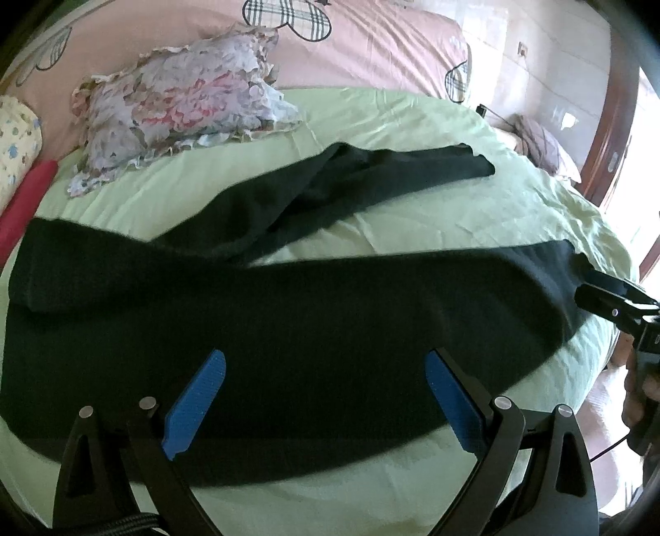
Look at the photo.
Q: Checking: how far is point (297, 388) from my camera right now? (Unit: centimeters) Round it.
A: about 14 cm
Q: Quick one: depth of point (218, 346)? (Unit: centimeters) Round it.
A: about 15 cm
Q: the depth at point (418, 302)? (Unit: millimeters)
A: about 174 mm
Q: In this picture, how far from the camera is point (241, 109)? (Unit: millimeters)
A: about 356 mm
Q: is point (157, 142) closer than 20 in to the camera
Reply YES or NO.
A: YES
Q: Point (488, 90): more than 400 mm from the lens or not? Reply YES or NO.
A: YES
